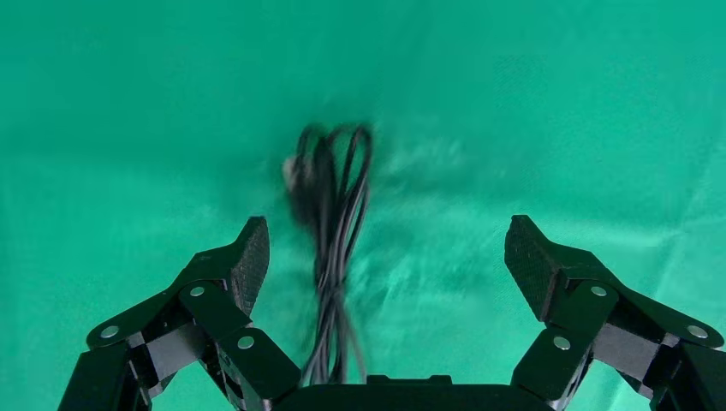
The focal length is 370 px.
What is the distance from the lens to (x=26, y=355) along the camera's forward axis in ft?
0.594

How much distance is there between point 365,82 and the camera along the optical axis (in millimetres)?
176

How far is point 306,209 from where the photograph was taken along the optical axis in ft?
0.601

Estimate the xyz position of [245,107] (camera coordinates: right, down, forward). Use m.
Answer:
(-0.055, -0.047, 0.170)

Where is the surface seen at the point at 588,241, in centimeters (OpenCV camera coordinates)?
(13.0, 1.9, 21.6)

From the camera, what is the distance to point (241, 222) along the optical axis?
0.181 m

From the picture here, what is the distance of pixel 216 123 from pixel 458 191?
0.123 m

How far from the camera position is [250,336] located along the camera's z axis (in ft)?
0.277

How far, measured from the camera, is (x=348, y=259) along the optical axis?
19.5 centimetres

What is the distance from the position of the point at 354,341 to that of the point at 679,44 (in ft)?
0.777

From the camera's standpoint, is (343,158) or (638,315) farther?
(343,158)

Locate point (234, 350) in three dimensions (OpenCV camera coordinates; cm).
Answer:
(-2.8, 3.1, 8.1)

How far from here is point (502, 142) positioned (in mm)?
194

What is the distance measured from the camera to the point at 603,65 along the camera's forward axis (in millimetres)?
193

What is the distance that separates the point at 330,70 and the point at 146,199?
10.4 centimetres

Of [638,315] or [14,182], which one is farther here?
[14,182]

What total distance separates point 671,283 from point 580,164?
0.108 metres

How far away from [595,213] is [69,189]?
269 millimetres

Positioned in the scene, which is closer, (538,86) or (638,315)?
(638,315)

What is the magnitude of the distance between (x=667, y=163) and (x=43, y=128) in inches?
12.46

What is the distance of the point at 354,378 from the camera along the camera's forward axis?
0.695ft
